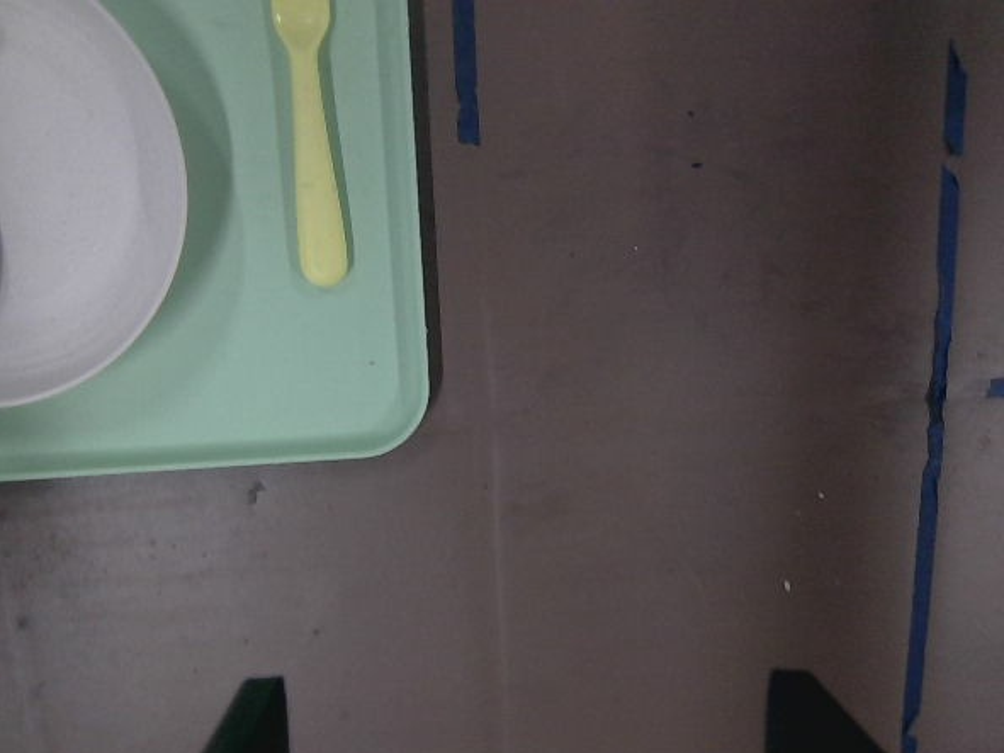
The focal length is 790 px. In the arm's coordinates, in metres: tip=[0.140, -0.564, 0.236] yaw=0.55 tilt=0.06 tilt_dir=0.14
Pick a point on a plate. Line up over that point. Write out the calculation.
Plate: at (80, 145)
Spot straight below the gripper: (460, 457)
Offset right in the image: about -0.168 m
Offset up in the image: about 0.152 m
Image right, in the arm's axes = (cos(yaw), sin(yaw)) = (cos(0.55), sin(0.55)) = (0.853, 0.523)
Image up, in the arm's axes = (-sin(yaw), cos(yaw)) = (-0.523, 0.853)
Move = offset right * image right + offset up * image up = -0.168 * (0.853, 0.523) + 0.152 * (-0.523, 0.853) = (-0.223, 0.042) m
Target = tip + move = (0.140, -0.564) + (-0.223, 0.042) = (-0.083, -0.522) m
Length of the move = sqrt((-0.223)^2 + 0.042^2) = 0.227 m
Lined up before moving (within 0.02 m)? 0.227 >= 0.02, so no
